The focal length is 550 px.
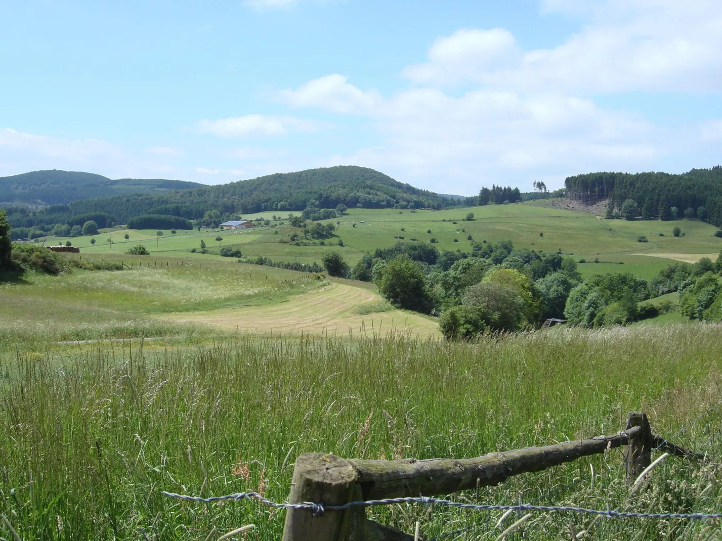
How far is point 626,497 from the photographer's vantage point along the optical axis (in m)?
3.65

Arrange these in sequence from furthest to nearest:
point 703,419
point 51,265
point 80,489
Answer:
point 51,265, point 703,419, point 80,489

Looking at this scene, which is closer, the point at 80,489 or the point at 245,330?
the point at 80,489

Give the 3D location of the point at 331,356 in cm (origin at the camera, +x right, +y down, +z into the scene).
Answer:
(-37, 107, 686)

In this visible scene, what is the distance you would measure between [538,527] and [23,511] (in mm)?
2930

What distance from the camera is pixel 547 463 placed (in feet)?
10.8

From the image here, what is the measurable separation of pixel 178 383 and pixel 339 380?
67.8 inches

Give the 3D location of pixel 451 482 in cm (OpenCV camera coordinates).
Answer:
(42, 99, 258)

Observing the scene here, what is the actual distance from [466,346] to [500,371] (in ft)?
5.36

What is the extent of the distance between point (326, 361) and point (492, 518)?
3659 mm

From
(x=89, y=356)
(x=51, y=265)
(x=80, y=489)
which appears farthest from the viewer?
(x=51, y=265)

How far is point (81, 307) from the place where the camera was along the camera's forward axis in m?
33.7

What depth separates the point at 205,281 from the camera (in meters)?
60.0

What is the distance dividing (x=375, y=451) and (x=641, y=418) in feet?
6.38

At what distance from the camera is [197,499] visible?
2.35 m

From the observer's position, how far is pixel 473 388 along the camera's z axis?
240 inches

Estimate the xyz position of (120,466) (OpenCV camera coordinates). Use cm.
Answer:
(-150, 123, 342)

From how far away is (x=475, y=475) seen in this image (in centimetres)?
271

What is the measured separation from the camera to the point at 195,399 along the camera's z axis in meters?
4.38

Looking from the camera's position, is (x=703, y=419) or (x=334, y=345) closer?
(x=703, y=419)

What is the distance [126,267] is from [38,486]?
6373 cm

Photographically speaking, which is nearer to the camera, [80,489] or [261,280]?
[80,489]

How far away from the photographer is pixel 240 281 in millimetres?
61498
